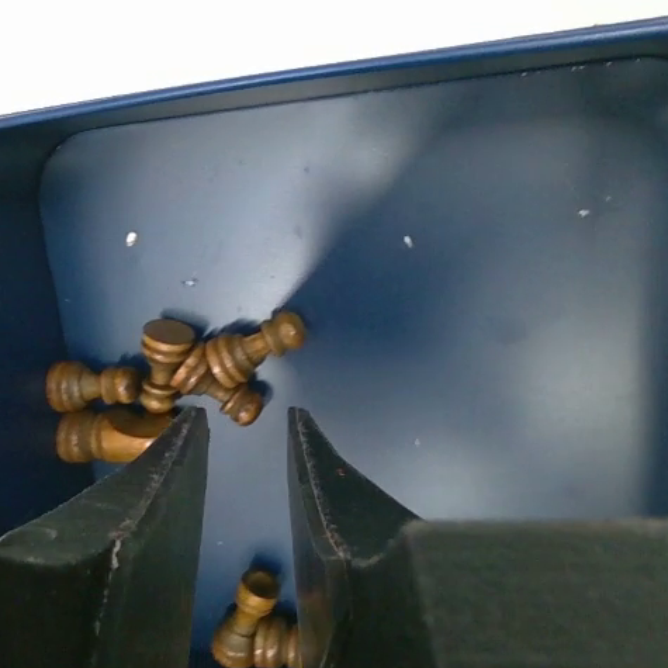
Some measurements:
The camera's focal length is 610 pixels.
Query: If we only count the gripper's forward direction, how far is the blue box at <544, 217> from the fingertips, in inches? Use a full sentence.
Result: Along the tool axis, the blue box at <544, 217> sits beyond the tool tip by 1.7in.
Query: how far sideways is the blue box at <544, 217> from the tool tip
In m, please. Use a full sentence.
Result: The sideways correction needed to align the end effector with the blue box at <544, 217> is 0.077m right.
